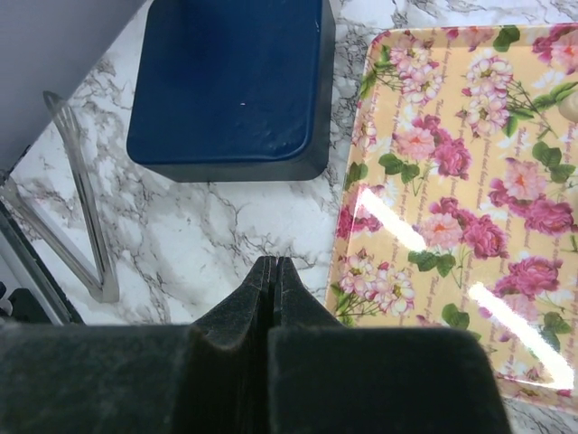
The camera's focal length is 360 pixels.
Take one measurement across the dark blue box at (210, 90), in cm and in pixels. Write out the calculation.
Actual size ≈ 18.8 cm
Opposite edges: (135, 90), (330, 90)
Apparent size = 330 - 135 = 195 px
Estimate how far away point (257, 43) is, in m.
0.311
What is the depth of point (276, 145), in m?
0.288
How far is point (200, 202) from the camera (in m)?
0.376
